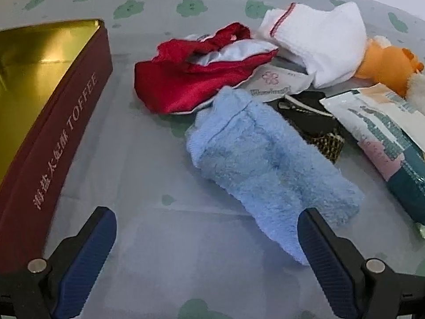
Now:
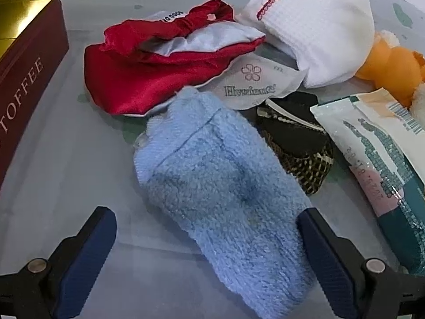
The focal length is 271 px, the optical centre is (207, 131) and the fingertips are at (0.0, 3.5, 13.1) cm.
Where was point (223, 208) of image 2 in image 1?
[260, 171]
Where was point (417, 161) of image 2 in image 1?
[414, 134]
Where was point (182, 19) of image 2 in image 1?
[211, 39]
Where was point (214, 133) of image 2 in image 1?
[249, 116]
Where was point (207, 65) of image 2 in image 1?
[236, 72]
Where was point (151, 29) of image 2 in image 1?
[192, 45]
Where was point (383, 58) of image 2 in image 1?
[377, 58]
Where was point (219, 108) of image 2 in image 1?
[251, 99]
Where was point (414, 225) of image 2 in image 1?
[417, 180]
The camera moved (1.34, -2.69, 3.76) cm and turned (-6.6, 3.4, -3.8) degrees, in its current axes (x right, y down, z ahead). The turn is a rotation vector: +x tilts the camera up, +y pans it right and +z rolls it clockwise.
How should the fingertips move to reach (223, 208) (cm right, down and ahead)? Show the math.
Match in image 1: (260, 171)
Lens distortion: small
Corrected for the turn = (260, 171) rotated by (6.6, -3.4, 3.8) degrees = (241, 142)
Disparity in y = 142 - 208 = -66 px
Pixels from centre = 142 - 131 = 11 px
Depth = (focal length · move down - pixels from centre · move ahead) / disparity = (271 · (-2.69) - 11 · 3.76) / (-66) = (-728.99 - 41.36) / (-66) = -770.35 / (-66) = 11.7 cm
Right of the camera = (x - centre x) · depth / focal length = (223 - 207) · 11.7 / 271 = 0.7 cm
Down from the camera = (y - centre y) · depth / focal length = (208 - 131) · 11.7 / 271 = 3.3 cm
Offset = (right, down, depth) - fingertips = (0.7, 3.3, 11.7) - (0.0, 3.5, 13.1) = (0.7, -0.2, -1.4) cm
Between the fingers? yes
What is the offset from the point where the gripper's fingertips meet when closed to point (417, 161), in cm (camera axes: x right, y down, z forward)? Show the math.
Match in image 1: (414, 134)
Lens distortion: too large to triangulate
Estimated depth ≈ 13.6 cm
Right of the camera ≈ 13.7 cm
Down from the camera ≈ 2.0 cm
Offset = (right, down, depth) - fingertips = (13.7, 2.0, 13.6) - (0.0, 3.5, 13.1) = (13.7, -1.5, 0.5) cm
Between the fingers? no
